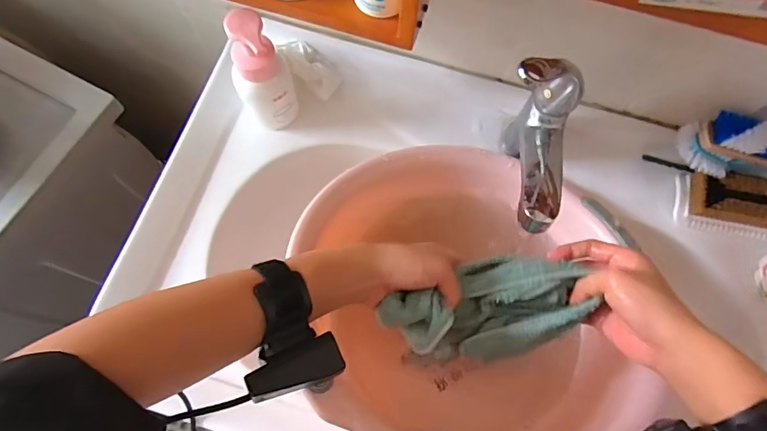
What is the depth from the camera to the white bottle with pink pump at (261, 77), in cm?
51.6
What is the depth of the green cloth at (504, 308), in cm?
41.6
